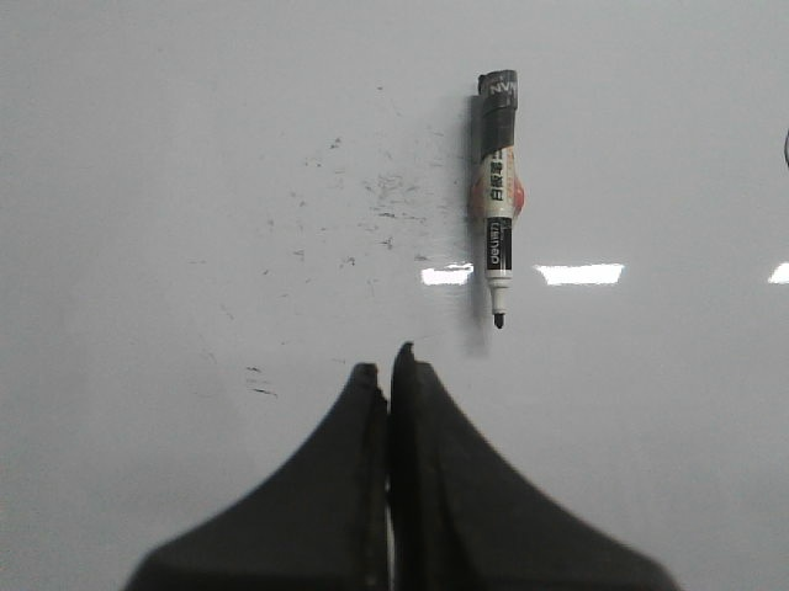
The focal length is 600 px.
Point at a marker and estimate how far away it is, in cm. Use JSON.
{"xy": [499, 185], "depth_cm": 32.1}
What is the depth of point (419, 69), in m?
0.352
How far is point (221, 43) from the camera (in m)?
0.350
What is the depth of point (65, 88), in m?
0.346
